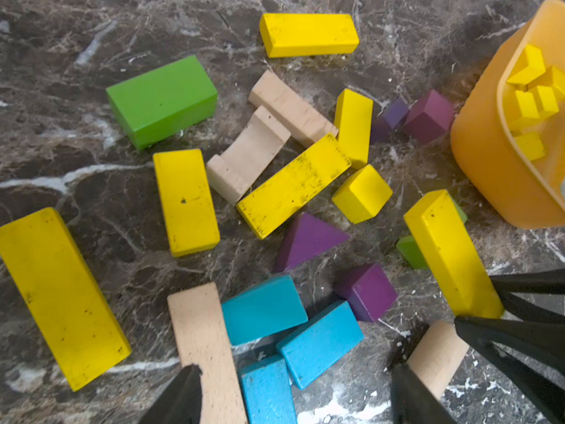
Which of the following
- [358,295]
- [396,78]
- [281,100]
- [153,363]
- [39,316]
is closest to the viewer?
[39,316]

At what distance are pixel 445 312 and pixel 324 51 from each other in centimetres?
24.8

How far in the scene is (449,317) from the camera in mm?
267

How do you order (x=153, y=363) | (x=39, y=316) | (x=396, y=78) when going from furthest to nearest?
(x=396, y=78)
(x=153, y=363)
(x=39, y=316)

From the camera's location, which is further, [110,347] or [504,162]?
[504,162]

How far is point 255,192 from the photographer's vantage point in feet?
0.70

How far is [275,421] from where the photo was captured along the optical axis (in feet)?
0.62

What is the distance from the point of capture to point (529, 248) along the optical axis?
0.32m

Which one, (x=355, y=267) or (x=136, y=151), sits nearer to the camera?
(x=136, y=151)

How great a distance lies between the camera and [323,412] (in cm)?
21.4

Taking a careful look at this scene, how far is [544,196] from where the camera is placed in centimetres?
25.5

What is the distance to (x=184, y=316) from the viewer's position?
0.605 feet

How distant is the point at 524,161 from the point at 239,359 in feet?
0.89

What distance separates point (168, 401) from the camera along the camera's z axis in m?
0.08

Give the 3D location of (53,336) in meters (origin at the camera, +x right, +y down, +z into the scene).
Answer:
(-0.119, 0.061, 0.162)

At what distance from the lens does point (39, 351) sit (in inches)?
6.74

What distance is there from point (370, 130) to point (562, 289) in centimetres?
17.0

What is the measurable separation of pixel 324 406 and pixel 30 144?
0.823 feet

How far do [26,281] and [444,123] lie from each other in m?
0.33

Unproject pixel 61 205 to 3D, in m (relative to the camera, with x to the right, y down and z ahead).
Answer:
(-0.134, -0.004, 0.189)

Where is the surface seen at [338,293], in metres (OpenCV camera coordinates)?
(0.043, 0.058, 0.229)

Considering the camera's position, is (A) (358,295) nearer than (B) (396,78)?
Yes

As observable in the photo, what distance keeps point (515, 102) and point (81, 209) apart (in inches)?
16.41
